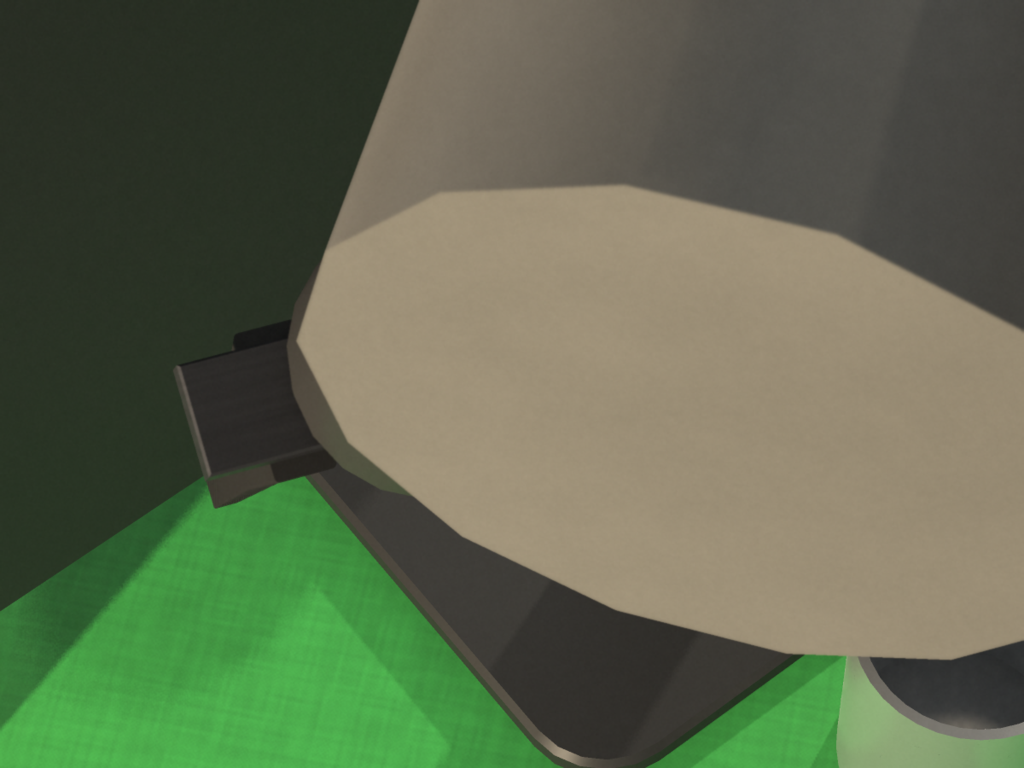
Which of the two, the point at column 936, row 727 or the point at column 508, row 197, is further from the camera?
The point at column 936, row 727.
Which of the point at column 148, row 389 or the point at column 336, row 472 is the shorter distance from the camera?
The point at column 148, row 389.
So how far away from us is the point at column 712, row 703 in this picture? Measure in inches. No need to be exact.
39 inches.
please estimate depth for the point at column 949, row 421
Measure in inches. No need to be exact.
16 inches.
What's the camera's distance to the point at column 957, row 142? Measure in inches. No need to be exact.
15 inches.
Calculate the distance from the point at column 957, row 142 to the point at column 712, row 703. Measure in inches. No need to be exact.
24 inches.
